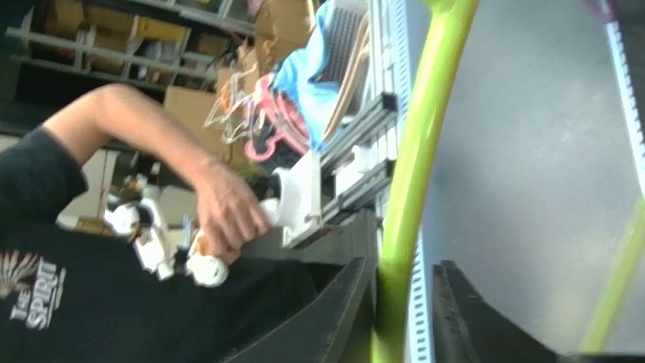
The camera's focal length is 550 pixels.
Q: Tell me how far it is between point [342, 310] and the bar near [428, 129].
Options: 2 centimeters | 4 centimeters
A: 4 centimeters
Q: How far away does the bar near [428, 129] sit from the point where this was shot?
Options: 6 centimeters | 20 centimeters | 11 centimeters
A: 11 centimeters
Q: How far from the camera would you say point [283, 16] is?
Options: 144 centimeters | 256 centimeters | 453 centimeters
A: 256 centimeters
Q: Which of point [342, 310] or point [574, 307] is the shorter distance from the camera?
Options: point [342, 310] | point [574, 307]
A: point [342, 310]
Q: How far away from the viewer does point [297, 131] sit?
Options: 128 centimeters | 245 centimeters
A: 128 centimeters
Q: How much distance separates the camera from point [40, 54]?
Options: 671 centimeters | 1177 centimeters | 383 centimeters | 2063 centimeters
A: 383 centimeters
